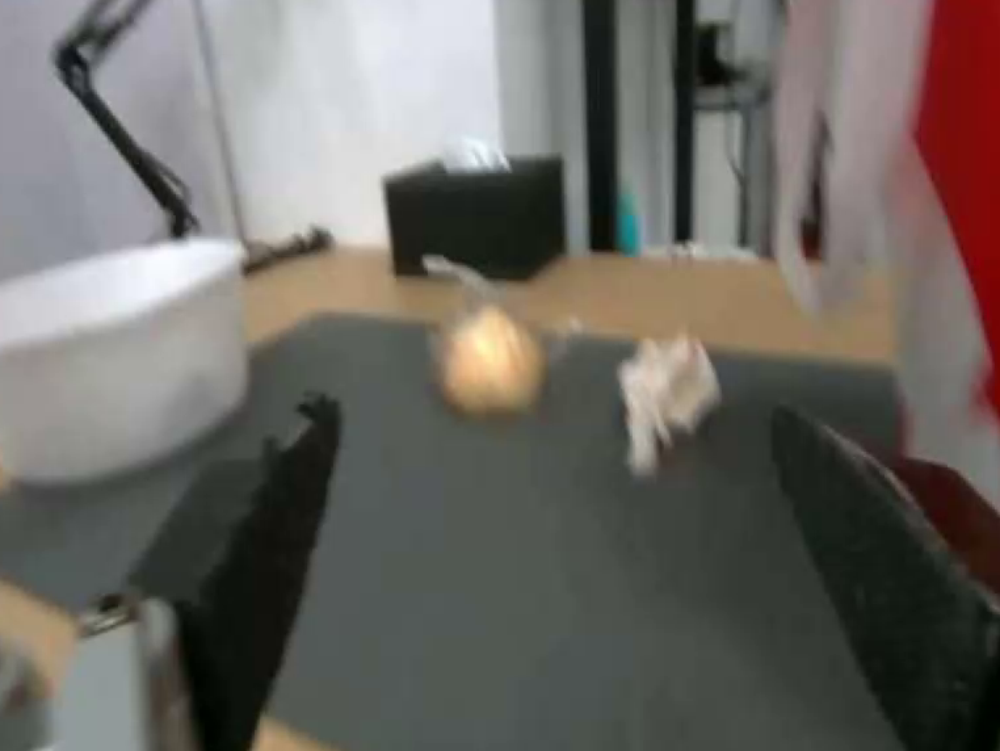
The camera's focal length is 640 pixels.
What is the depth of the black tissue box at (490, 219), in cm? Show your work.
Real size ≈ 22.4 cm
Opposite edges: (388, 224), (563, 217)
Size in the image = √((563 - 388)² + (224 - 217)²) = 175 px
Depth = focal length · real size / size in the image = 640 · 22.4 / 175 = 81.9 cm
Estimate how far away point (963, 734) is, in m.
0.084
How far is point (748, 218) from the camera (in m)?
1.906
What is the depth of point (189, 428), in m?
0.491
